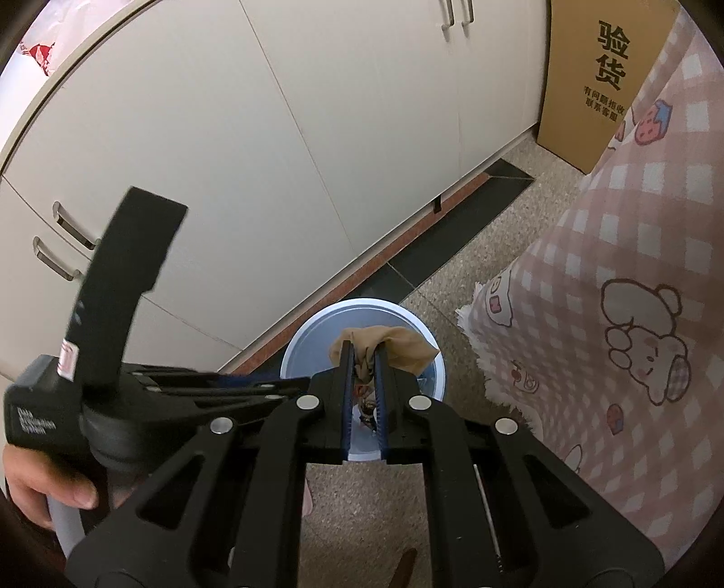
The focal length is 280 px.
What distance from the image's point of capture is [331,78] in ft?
1.118

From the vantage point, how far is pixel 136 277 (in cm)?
7.2

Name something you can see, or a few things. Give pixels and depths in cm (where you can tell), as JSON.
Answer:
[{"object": "bin", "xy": [312, 330], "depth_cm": 44.9}, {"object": "tan crumpled wad", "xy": [398, 348], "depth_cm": 13.0}, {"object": "pink checked tablecloth", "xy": [634, 271]}, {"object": "cardboard box", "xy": [597, 77]}]

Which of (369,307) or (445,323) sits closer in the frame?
(369,307)

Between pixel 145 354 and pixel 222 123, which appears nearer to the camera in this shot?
pixel 222 123

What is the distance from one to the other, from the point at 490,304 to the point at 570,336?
0.102 meters

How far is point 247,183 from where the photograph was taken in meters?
0.386

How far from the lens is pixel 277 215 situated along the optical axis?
0.465 metres

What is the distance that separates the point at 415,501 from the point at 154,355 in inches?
25.69

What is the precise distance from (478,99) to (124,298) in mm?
764

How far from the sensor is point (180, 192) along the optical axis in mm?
318

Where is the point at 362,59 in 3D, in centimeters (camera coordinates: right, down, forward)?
(-0.3, -34.6, 34.1)

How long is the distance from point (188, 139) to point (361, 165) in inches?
12.67

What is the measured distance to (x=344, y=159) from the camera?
470 mm

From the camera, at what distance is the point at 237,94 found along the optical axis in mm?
279

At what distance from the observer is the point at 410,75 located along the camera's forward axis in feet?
1.341

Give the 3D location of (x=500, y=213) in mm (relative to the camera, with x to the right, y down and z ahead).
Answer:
(414, -199, 759)

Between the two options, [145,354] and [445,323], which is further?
[445,323]
